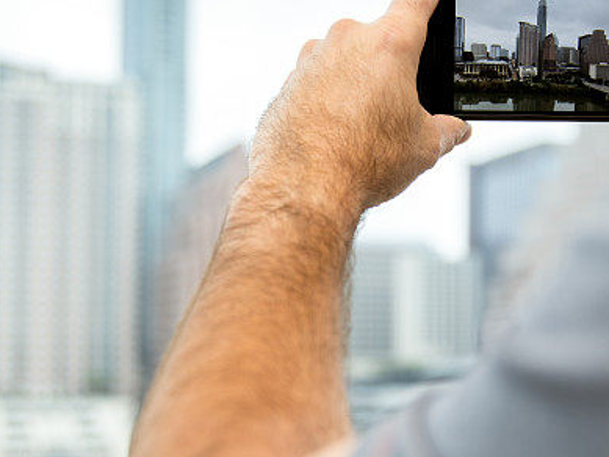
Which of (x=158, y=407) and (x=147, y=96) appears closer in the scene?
(x=158, y=407)

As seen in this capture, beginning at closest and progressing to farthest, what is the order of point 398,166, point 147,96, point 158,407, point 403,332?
point 158,407 → point 398,166 → point 403,332 → point 147,96

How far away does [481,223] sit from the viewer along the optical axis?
77.5 inches

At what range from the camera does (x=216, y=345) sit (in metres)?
0.29

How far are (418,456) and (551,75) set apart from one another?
355mm

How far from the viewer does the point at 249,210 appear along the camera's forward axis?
13.9 inches

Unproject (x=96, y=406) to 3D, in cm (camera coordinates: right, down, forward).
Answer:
(-89, 76, 418)

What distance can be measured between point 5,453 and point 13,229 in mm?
1013

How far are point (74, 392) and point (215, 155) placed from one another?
2339mm

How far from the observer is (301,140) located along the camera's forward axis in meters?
0.39

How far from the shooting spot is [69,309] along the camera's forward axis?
428 centimetres

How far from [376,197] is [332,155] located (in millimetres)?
42

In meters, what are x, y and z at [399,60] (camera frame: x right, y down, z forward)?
(0.04, -0.08, 0.45)

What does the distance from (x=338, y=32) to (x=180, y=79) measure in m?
3.19

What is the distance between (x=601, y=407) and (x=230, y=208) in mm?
184

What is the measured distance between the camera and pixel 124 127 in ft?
14.3

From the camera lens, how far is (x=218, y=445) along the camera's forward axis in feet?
0.87

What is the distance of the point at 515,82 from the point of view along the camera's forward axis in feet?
1.72

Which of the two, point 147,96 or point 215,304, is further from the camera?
point 147,96

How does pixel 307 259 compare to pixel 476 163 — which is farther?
pixel 476 163

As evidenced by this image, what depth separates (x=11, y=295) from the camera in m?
4.35

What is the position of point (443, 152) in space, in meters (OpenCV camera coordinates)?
(0.07, -0.04, 0.49)

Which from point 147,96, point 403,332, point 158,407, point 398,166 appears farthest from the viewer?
point 147,96
